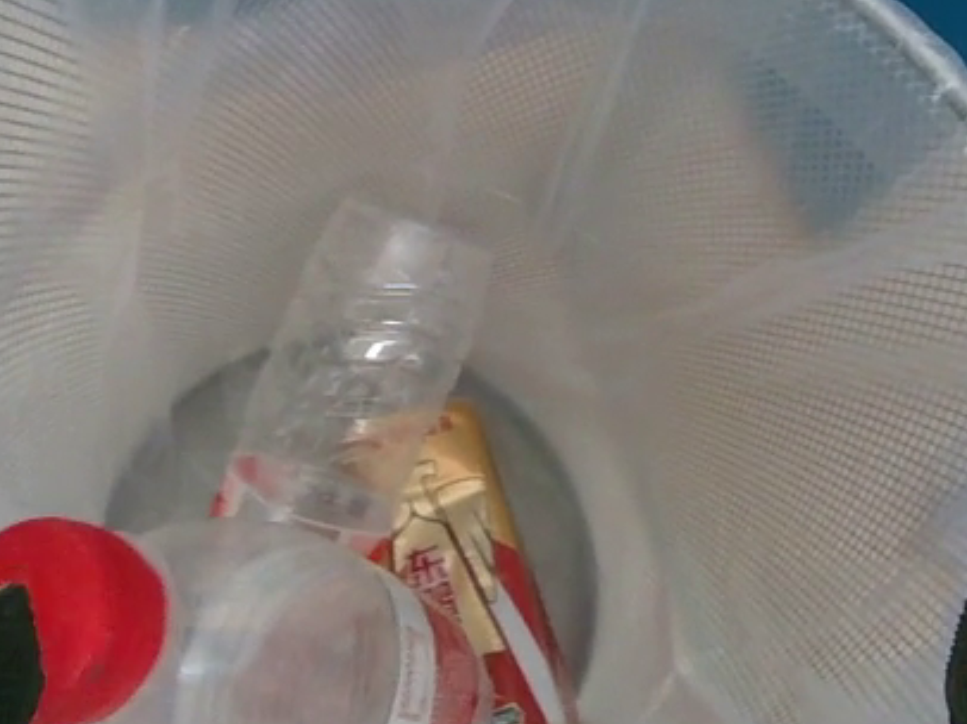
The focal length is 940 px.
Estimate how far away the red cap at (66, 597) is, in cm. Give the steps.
Real size ≈ 3.2 cm
Edges: (26, 522), (123, 703)
Size in the image = √((123 - 26)² + (703 - 522)²) = 205 px
Depth = focal length · real size / size in the image = 940 · 3.2 / 205 = 14.7 cm
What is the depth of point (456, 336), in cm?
32.5
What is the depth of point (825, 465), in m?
0.279
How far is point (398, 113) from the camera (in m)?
0.302
